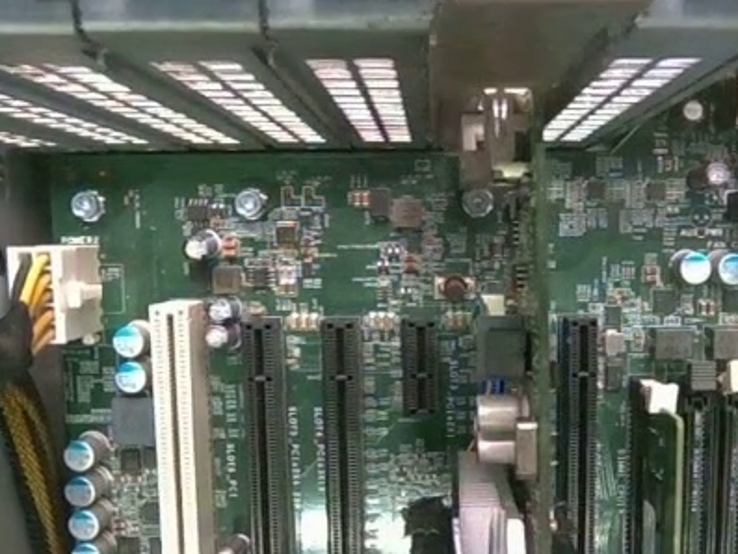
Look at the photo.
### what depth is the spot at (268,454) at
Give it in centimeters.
approx. 20 cm

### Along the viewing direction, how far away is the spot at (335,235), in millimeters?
approx. 193 mm

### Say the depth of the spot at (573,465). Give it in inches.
approx. 7 in

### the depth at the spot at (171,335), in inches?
approx. 7 in

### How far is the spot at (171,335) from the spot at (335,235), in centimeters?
approx. 5 cm

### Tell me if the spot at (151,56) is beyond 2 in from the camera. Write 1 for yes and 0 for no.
1

